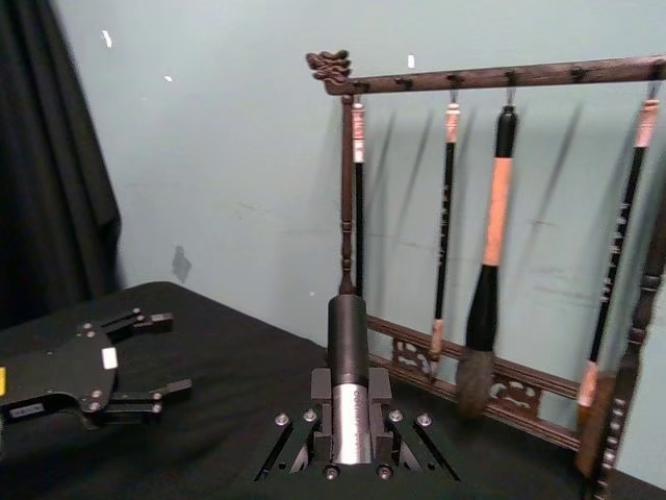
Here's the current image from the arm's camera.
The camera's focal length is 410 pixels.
(1) Which is closer to where the photo was taken from, the point at (88, 264) or the marker located at (349, 344)?
Solution: marker located at (349, 344)
(2) What's the spatial distance between the marker located at (349, 344) and the point at (130, 39) (metres)? Just the number.
Solution: 0.738
(3) If I'm looking through this camera, how far away is the point at (366, 270) (metres)? Just the number.
Solution: 0.498
(4) What's the length of the vector from the point at (172, 310) to the point at (51, 188) (metres)? Just the number.
Solution: 0.408
(5) Compare the depth of the point at (172, 310) and the point at (479, 317); which is closer to the camera?
Solution: point at (479, 317)
(6) Which has the larger distance to the camera, the point at (130, 39) or the point at (51, 188)?
Solution: point at (51, 188)
(7) How far back from the lens is the point at (474, 391) (metres)? Just the number.
Solution: 0.343
(8) Estimate the true distance between the point at (88, 264) and the point at (366, 270). Report lengths in metres. Just the number.
Solution: 0.713
